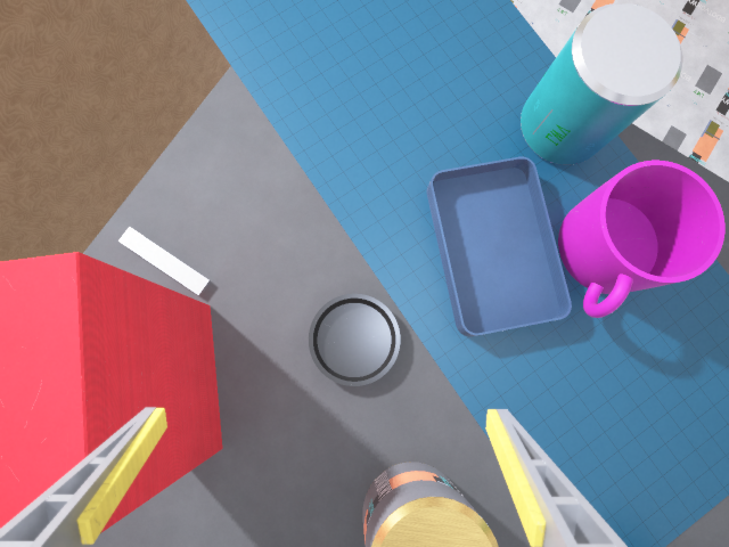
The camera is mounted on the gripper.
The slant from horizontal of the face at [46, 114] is 90°.
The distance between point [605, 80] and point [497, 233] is 138mm.
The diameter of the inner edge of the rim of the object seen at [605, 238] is 79mm.
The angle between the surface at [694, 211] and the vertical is 1°.
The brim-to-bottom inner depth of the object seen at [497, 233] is 20mm.
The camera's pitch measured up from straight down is 10°.
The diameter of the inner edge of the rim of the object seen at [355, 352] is 64mm.
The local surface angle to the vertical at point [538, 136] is 0°.
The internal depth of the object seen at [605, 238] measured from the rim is 68mm.
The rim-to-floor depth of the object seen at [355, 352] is 9mm.
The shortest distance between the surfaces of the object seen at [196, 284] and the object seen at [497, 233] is 186mm.
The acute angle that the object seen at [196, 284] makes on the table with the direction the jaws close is 33°.
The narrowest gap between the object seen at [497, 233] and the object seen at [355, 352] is 46mm.
